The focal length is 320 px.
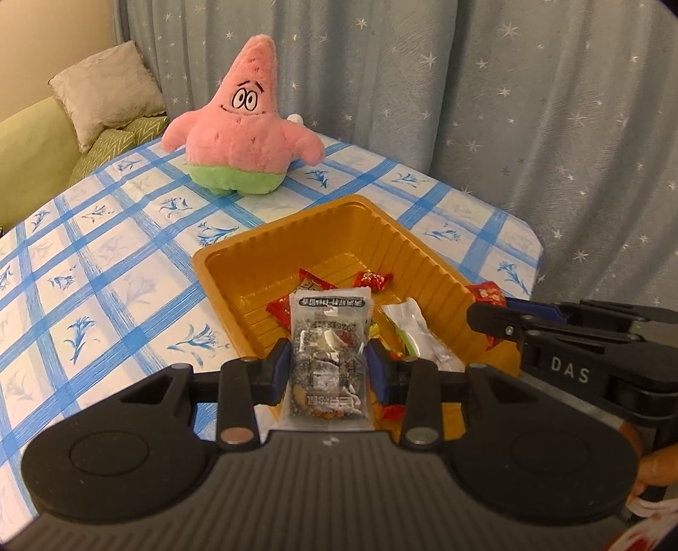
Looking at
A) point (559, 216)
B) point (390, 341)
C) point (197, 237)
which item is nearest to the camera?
point (390, 341)

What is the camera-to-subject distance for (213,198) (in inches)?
18.88

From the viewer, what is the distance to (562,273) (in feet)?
1.840

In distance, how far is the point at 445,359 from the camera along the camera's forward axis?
0.908 ft

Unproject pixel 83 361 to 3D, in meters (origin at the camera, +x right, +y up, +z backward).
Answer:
(-0.279, -0.106, -0.266)

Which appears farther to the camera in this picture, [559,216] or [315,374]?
[559,216]

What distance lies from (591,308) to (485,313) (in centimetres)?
7.4

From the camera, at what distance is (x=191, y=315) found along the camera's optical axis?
0.327m

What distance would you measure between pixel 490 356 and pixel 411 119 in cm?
44.6

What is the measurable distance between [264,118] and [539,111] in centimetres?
47.2

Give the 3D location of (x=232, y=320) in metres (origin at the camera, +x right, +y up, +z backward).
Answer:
(-0.079, -0.043, -0.248)

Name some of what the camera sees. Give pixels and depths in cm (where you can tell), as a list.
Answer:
- blue-checked tablecloth [106, 254]: 38.1 cm
- pink starfish plush [246, 127]: 39.3 cm
- orange tray [237, 259]: 31.9 cm
- white wrapper [413, 324]: 30.3 cm
- cushion [106, 91]: 88.2 cm
- clear snack packet [329, 352]

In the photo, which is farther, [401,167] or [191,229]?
[401,167]

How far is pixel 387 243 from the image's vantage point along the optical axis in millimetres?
356

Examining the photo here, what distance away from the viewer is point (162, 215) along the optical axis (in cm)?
44.3

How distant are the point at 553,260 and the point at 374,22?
0.630 meters

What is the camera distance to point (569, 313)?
154mm

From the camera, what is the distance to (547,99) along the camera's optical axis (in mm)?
388
